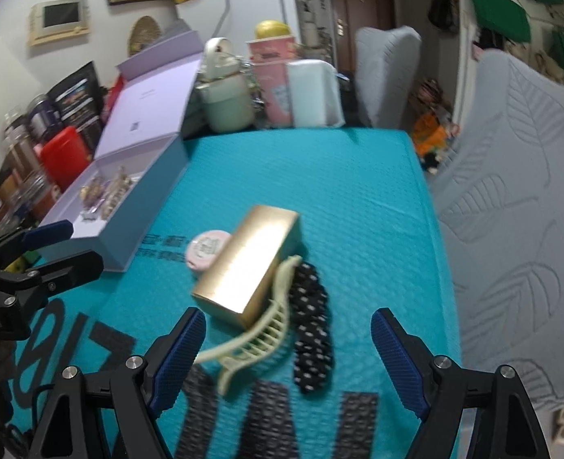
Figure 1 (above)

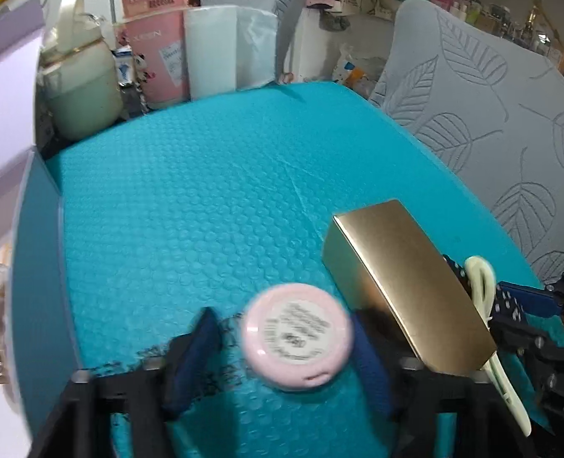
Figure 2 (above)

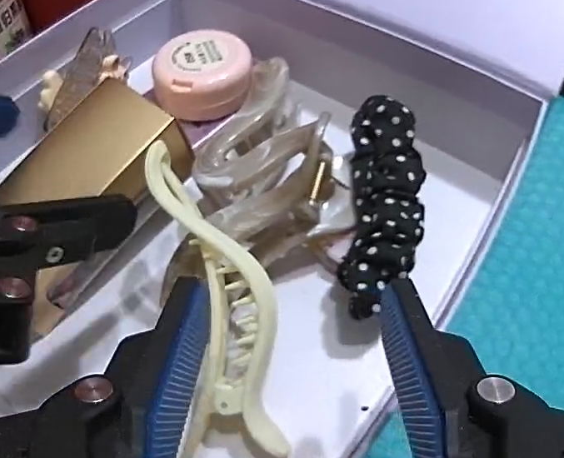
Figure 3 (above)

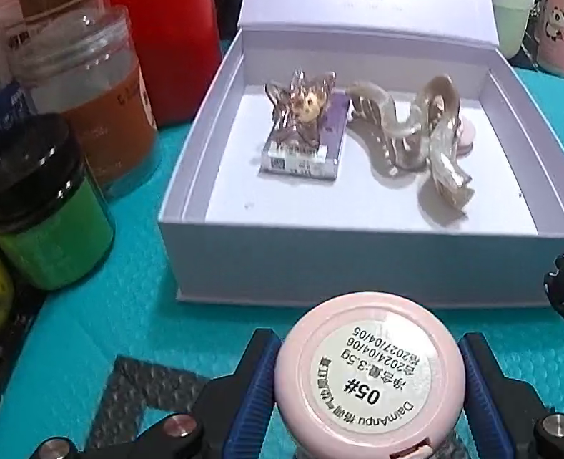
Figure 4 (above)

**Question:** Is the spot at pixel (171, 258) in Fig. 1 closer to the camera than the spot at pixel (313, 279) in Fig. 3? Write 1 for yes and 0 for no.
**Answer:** 0

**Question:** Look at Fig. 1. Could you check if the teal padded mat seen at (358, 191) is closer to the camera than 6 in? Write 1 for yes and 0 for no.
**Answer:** 0

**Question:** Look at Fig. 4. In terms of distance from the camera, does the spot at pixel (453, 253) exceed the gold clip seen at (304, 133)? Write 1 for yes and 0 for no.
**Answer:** 0

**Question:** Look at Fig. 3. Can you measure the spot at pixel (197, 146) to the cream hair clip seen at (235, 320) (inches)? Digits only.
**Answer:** 3.5

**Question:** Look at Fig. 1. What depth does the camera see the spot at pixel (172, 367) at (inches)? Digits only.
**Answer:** 2.9

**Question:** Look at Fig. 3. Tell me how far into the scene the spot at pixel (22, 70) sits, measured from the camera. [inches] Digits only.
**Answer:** 8.7

